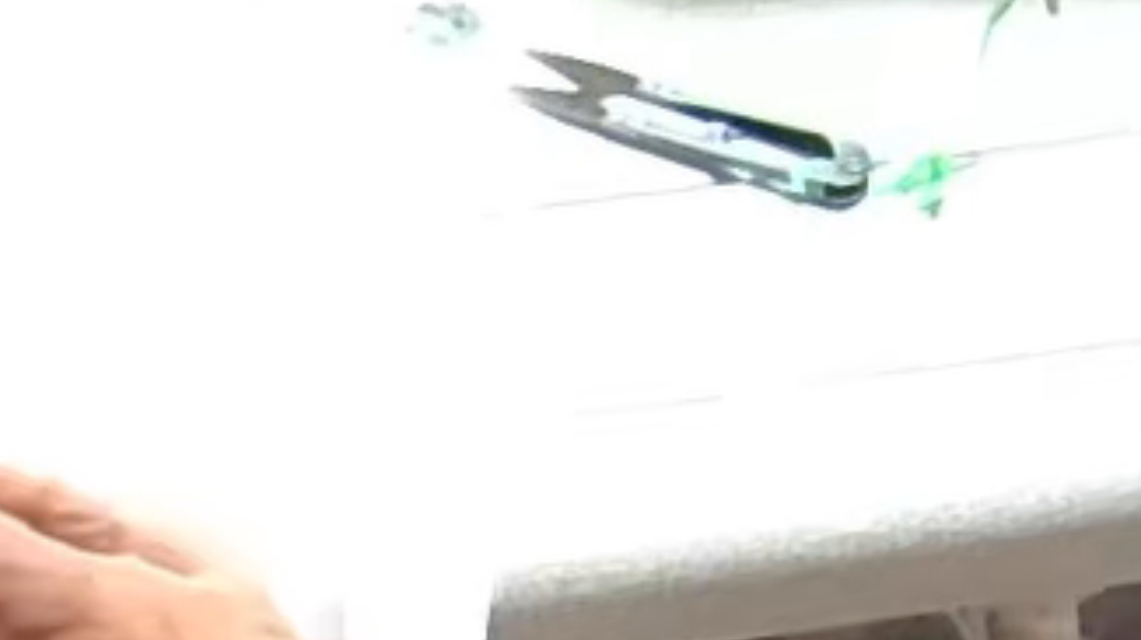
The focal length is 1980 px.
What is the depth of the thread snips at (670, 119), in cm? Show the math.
Edges: (527, 80), (870, 189)
Actual span ≈ 8.9 cm
Span in pixels = √((870 − 527)² + (189 − 80)²) = 360 px
Distance from the camera = focal length × actual span / span in pixels = 1980 × 8.9 / 360 = 49.0 cm
